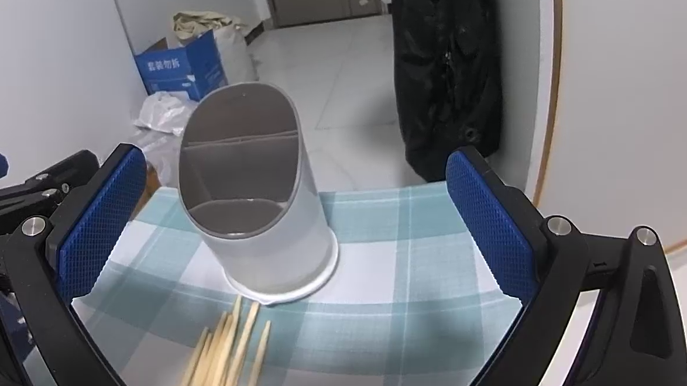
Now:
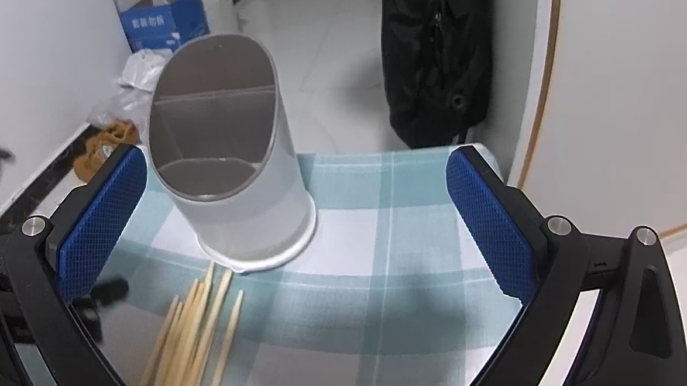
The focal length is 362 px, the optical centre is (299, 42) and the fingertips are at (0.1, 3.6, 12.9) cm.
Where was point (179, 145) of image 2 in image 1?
[208, 188]
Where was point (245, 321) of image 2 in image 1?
[272, 349]
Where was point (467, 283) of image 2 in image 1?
[484, 305]
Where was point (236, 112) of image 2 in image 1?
[261, 156]
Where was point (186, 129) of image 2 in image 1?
[215, 173]
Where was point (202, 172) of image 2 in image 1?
[231, 212]
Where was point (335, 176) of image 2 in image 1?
[355, 211]
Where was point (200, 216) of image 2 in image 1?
[228, 252]
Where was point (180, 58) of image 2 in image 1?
[206, 107]
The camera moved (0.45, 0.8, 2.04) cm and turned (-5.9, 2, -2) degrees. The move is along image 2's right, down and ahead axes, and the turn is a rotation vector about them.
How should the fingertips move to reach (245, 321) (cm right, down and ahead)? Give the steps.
Match in image 1: (272, 349)
Lens distortion: too large to triangulate
Depth ≈ 21.9 cm
Right of the camera ≈ -4.3 cm
Down from the camera ≈ 21.8 cm
From the fingertips = (right, down, depth) − fingertips = (-4.3, 21.8, 21.9) − (0.1, 3.6, 12.9) = (-4.4, 18.2, 9.0) cm
Between the fingers? no
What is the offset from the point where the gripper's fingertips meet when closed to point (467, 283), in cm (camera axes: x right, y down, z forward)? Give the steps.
Match in image 1: (484, 305)
Lens distortion: too large to triangulate
Depth ≈ 21.0 cm
Right of the camera ≈ 12.9 cm
Down from the camera ≈ 18.4 cm
From the fingertips = (right, down, depth) − fingertips = (12.9, 18.4, 21.0) − (0.1, 3.6, 12.9) = (12.8, 14.8, 8.1) cm
Between the fingers? no
